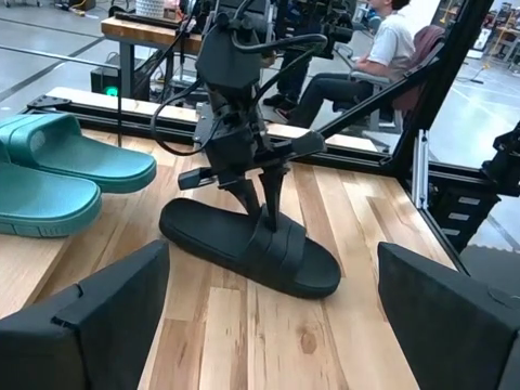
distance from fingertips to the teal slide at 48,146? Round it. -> 43 centimetres
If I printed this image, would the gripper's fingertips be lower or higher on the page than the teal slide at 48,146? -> lower
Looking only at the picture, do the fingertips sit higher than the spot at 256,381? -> yes
